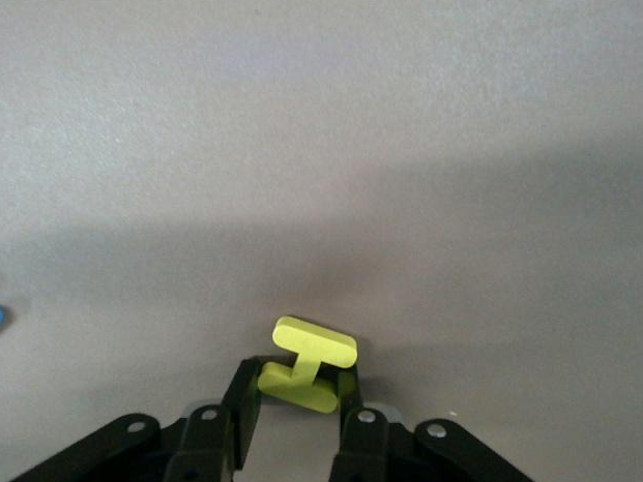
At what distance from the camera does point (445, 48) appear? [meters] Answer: I'd say 0.132 metres.
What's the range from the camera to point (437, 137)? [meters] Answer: It's roughly 0.138 metres from the lens.
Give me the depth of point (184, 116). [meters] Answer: 0.141 metres.
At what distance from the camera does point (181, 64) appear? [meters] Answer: Looks like 0.137 metres.
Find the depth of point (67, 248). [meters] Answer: 0.152 metres or so.
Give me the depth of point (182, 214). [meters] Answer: That's 0.148 metres.
